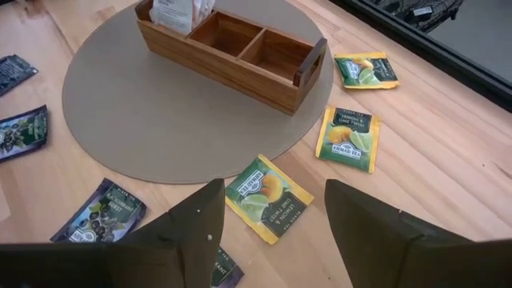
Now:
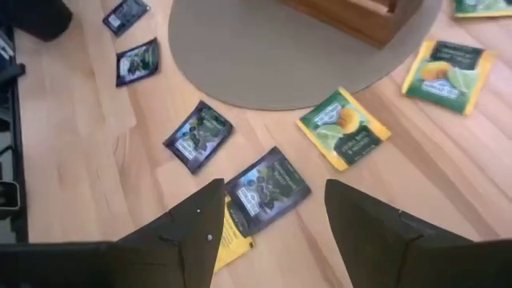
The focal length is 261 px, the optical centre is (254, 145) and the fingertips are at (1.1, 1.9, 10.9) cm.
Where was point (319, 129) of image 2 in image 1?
[244, 200]
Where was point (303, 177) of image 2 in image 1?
[232, 257]
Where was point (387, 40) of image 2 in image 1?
[296, 108]
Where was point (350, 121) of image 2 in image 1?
[274, 188]
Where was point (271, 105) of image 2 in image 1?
[188, 178]
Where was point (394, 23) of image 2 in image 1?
[300, 94]
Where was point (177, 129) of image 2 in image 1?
[72, 217]
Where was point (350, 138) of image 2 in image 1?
[275, 206]
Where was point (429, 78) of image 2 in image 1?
[336, 141]
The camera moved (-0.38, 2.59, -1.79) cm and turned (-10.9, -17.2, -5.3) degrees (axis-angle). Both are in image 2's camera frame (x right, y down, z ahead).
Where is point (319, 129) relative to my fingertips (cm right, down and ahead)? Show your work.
Same point in image 1: (244, 200)
Lens distortion: small
With the camera's turn undone = (244, 200) rotated by (10.9, 17.2, 5.3) degrees = (321, 153)
Disparity in y = 153 - 129 = 24 px
Pixels from centre = 153 - 145 = 8 px
Depth = (focal length * move down - pixels from centre * move ahead) / disparity = (261 * 2.59 - 8 * (-1.79)) / 24 = (675.99 - (-14.32)) / 24 = 690.31 / 24 = 28.8 cm
Right of the camera = (x - centre x) * depth / focal length = (319 - 254) * 28.8 / 261 = 7.2 cm
Down from the camera = (y - centre y) * depth / focal length = (129 - 145) * 28.8 / 261 = -1.8 cm
From the fingertips = (right, down, depth) - fingertips = (7.2, -1.8, 28.8) - (1.1, 1.9, 10.9) = (6.1, -3.7, 17.9) cm
Would the fingertips close on that exact spot? no
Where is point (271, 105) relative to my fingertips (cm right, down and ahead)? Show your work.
Same point in image 1: (188, 178)
Lens distortion: small
With the camera's turn undone = (188, 178) rotated by (10.9, 17.2, 5.3) degrees = (268, 125)
Disparity in y = 125 - 105 = 20 px
Pixels from centre = 125 - 145 = -20 px
Depth = (focal length * move down - pixels from centre * move ahead) / disparity = (261 * 2.59 - (-20) * (-1.79)) / 20 = (675.99 - 35.8) / 20 = 640.19 / 20 = 32.0 cm
Right of the camera = (x - centre x) * depth / focal length = (271 - 254) * 32.0 / 261 = 2.1 cm
Down from the camera = (y - centre y) * depth / focal length = (105 - 145) * 32.0 / 261 = -4.9 cm
From the fingertips = (right, down, depth) - fingertips = (2.1, -4.9, 32.0) - (1.1, 1.9, 10.9) = (1.0, -6.8, 21.1) cm
Would the fingertips close on that exact spot? no
